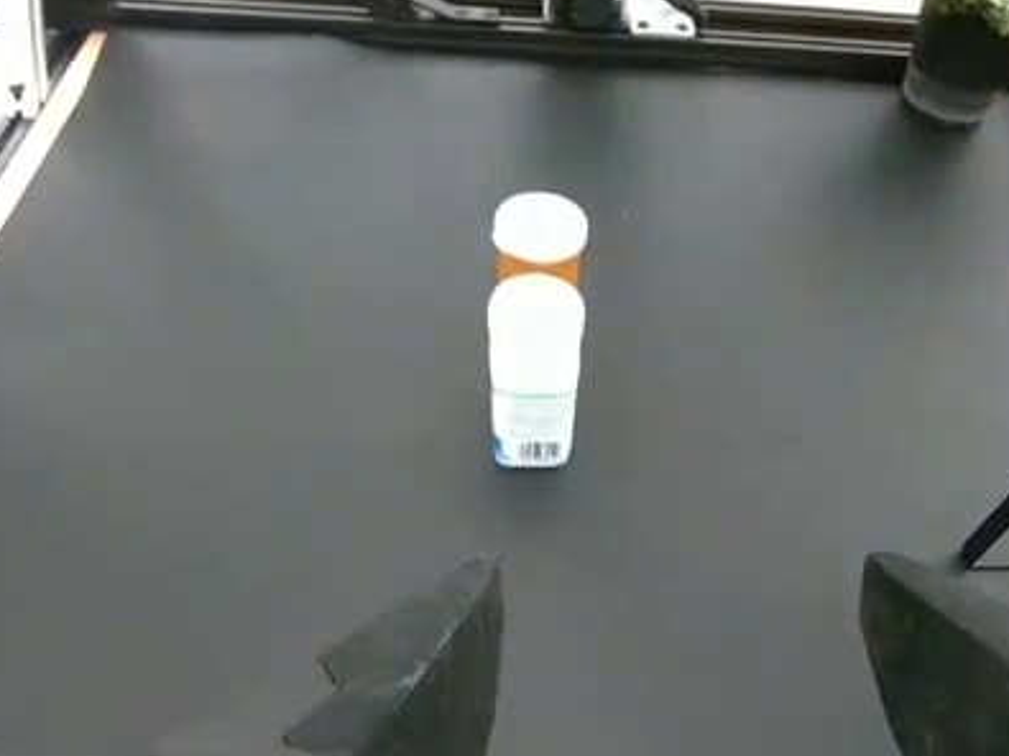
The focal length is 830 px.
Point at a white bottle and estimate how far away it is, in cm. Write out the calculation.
Pixel: (537, 307)
Opposite edges: (491, 370), (578, 370)
Size in the image = 578 - 491 = 87 px
Real size ≈ 3.7 cm
Depth = focal length · real size / size in the image = 830 · 3.7 / 87 = 35.3 cm
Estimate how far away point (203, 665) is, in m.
0.33
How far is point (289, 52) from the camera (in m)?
0.59
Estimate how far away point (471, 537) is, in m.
0.37
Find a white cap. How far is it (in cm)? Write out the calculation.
Pixel: (542, 226)
Opposite edges: (494, 227), (588, 227)
Size in the image = 588 - 494 = 94 px
Real size ≈ 4.6 cm
Depth = focal length · real size / size in the image = 830 · 4.6 / 94 = 40.6 cm
